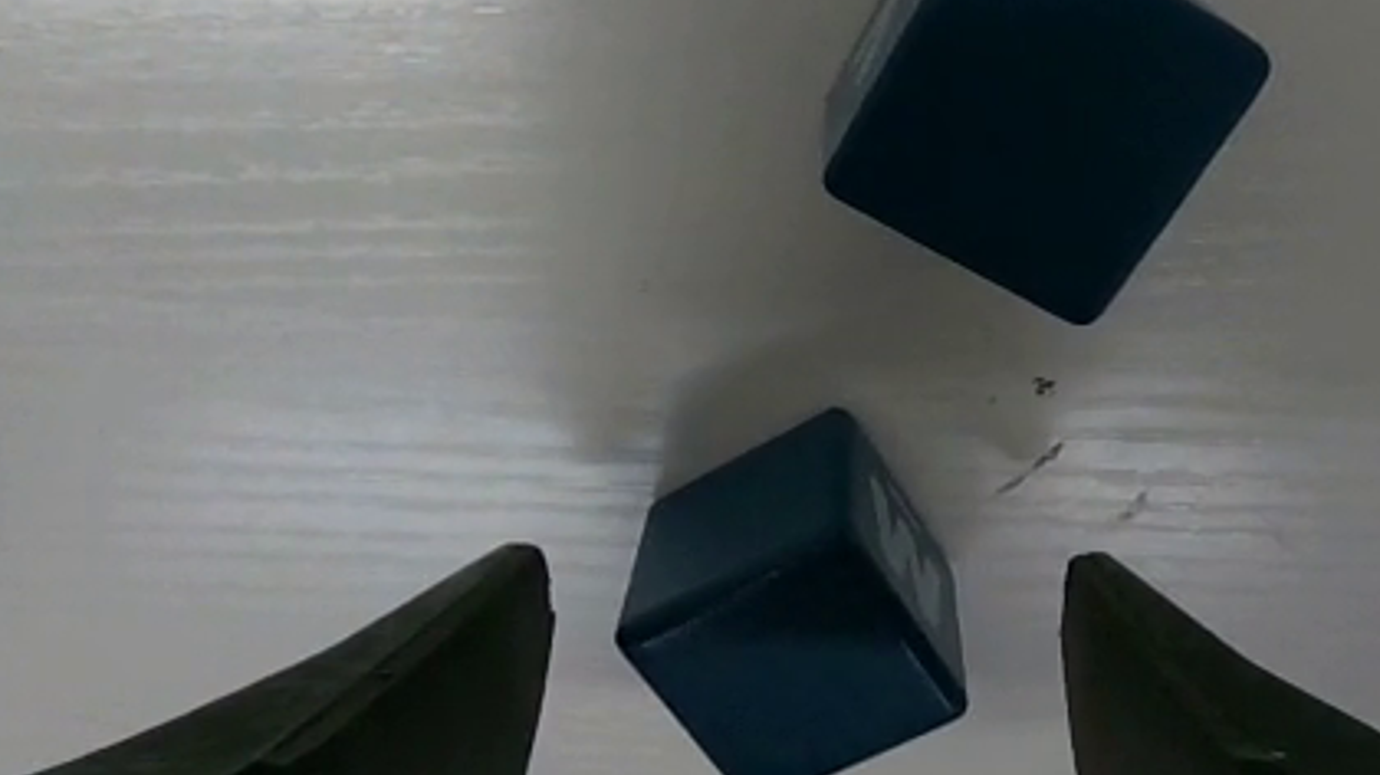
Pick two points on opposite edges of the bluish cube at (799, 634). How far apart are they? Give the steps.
Real size ≈ 3.8 cm
Endpoints: (713, 470), (863, 755)
Size in pixels = √((863 - 713)² + (755 - 470)²) = 322 px
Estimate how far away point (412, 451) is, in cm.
16.2
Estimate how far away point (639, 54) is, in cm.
14.0
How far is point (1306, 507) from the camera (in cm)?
16.6
